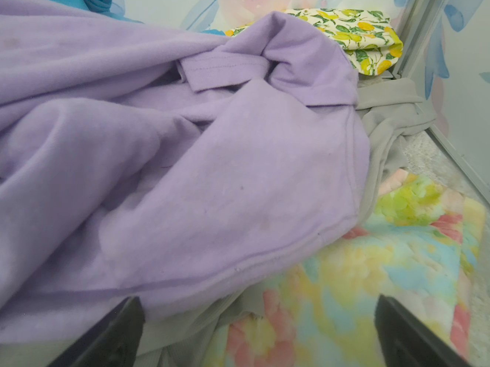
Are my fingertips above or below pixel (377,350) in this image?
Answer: above
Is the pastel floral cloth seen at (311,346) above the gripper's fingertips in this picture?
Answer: no
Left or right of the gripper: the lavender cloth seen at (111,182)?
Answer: left
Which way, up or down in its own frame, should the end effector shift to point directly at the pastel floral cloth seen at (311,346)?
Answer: down
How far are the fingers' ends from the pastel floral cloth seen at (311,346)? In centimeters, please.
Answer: about 7.3 cm
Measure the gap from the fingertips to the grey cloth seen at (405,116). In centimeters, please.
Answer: about 28.8 cm
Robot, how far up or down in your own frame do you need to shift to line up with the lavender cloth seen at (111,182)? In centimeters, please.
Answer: up by 3.5 cm
